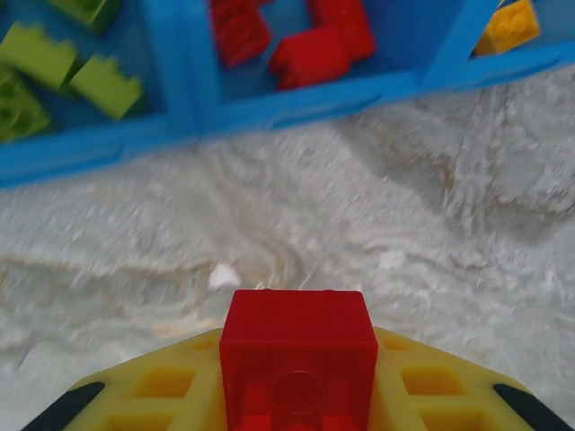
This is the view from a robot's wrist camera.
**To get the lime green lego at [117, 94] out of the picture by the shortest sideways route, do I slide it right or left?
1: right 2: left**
2

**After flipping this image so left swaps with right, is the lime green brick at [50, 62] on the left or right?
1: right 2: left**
1

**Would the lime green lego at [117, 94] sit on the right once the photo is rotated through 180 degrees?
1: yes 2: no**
1

